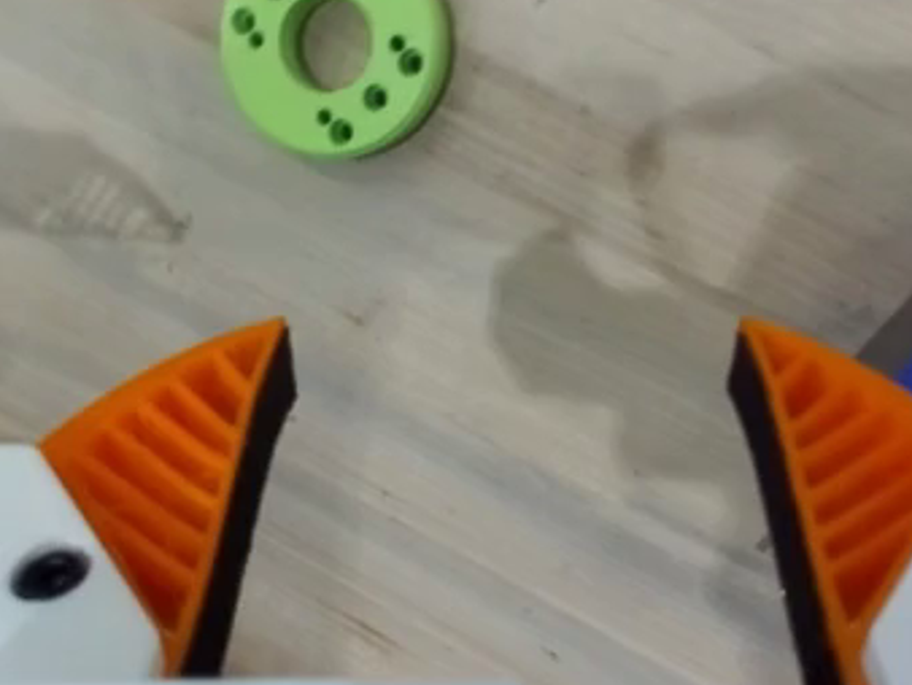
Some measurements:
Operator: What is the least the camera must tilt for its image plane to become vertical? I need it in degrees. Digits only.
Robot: 72
